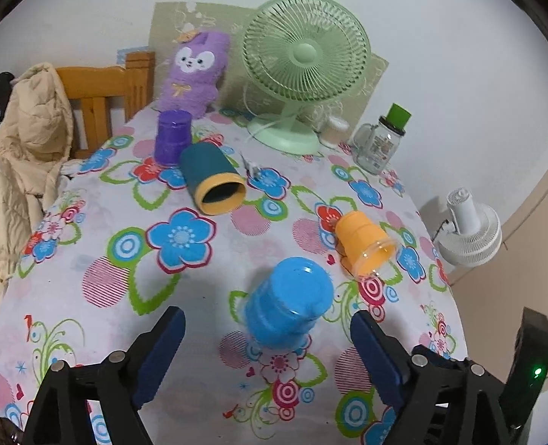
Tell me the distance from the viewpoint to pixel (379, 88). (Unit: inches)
approximately 19.8 in
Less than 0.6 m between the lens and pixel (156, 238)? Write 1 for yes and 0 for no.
1
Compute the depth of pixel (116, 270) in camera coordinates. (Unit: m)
approximately 0.204 m
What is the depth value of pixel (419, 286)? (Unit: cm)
approximately 32.8 cm
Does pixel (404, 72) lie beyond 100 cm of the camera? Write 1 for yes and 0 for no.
0
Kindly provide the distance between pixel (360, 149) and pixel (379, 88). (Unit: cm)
approximately 19.3 cm
